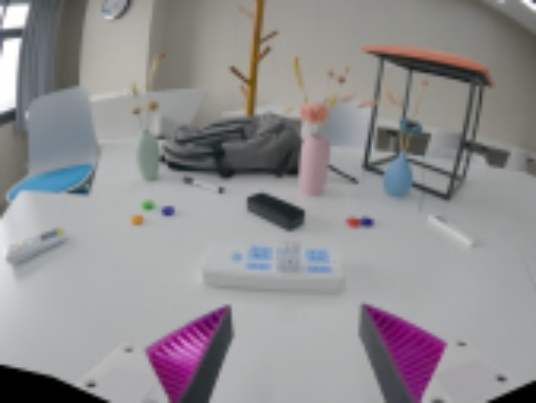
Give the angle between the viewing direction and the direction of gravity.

~65°

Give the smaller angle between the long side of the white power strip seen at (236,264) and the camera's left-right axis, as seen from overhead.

~4°

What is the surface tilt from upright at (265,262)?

~88°

